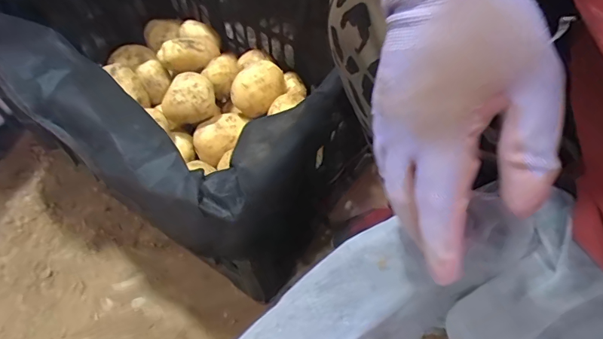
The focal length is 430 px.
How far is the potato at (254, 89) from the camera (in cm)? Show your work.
Edge pixels: (277, 65), (237, 109)
Physical size ≈ 8.7 cm
Size in pixels = √((277 - 237)² + (109 - 65)²) = 59 px
Depth = focal length · physical size / size in pixels = 430 · 8.7 / 59 = 63.4 cm
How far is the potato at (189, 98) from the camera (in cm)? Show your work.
Edge pixels: (160, 105), (216, 105)
Physical size ≈ 8.3 cm
Size in pixels = 216 - 160 = 56 px
Depth = focal length · physical size / size in pixels = 430 · 8.3 / 56 = 63.7 cm
